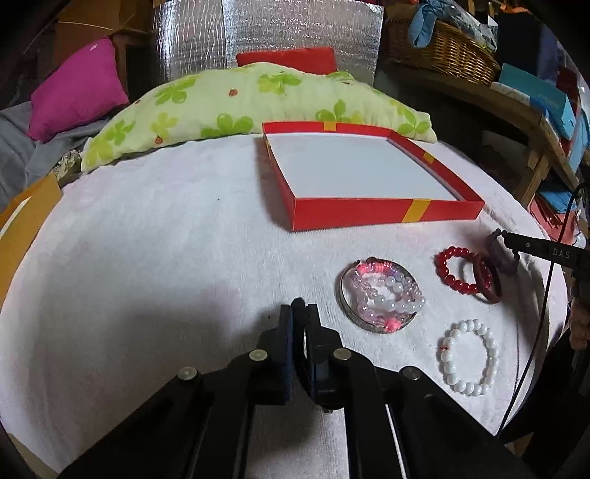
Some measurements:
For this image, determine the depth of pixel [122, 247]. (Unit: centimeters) About 17.3 centimeters.
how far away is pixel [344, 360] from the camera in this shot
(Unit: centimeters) 7.6 centimeters from the camera.
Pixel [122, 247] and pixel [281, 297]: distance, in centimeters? Just about 16.4 centimeters.
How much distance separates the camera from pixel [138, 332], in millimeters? Pixel [138, 332] sits about 123 millimeters away.
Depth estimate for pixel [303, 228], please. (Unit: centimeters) It's 19.1 centimeters away.
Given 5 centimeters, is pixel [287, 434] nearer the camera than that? no
